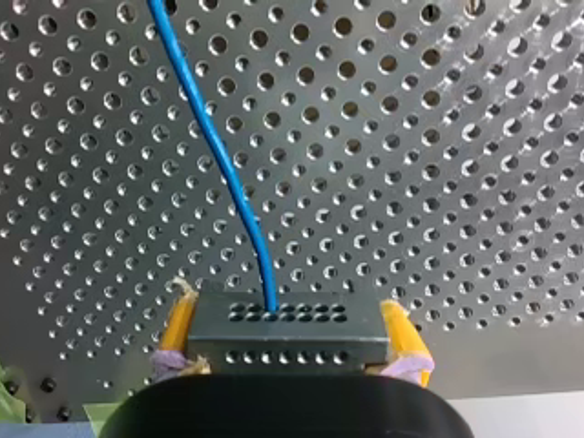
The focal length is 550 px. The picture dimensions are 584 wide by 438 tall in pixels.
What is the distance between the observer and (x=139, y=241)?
32.3cm

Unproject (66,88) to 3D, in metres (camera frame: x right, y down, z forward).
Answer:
(-0.113, -0.065, 0.277)

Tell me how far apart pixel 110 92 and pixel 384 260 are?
0.177m

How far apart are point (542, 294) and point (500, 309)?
0.025 meters

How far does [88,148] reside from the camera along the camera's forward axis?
0.295 meters

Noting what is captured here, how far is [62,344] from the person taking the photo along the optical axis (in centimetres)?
36.5

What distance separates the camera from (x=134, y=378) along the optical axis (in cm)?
37.8

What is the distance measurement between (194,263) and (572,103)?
8.67 inches

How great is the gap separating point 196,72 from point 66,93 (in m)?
0.068

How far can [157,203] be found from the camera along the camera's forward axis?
12.17 inches

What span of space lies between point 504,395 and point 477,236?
5.06 inches

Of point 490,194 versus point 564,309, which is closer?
point 490,194

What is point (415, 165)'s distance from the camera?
29.3cm

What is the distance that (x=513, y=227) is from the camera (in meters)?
0.310

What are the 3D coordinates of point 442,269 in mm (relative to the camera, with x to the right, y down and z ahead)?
(89, 30, 326)

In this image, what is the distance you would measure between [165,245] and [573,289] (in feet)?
0.798

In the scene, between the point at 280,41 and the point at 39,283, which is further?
the point at 39,283

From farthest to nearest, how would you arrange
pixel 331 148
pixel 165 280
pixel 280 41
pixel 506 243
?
1. pixel 165 280
2. pixel 506 243
3. pixel 331 148
4. pixel 280 41

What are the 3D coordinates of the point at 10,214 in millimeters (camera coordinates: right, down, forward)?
(-164, -3, 318)

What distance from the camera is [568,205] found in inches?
11.91

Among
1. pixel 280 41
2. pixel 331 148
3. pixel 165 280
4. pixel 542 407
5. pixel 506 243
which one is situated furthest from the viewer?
pixel 542 407

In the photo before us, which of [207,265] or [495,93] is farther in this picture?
[207,265]

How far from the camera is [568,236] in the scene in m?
0.311
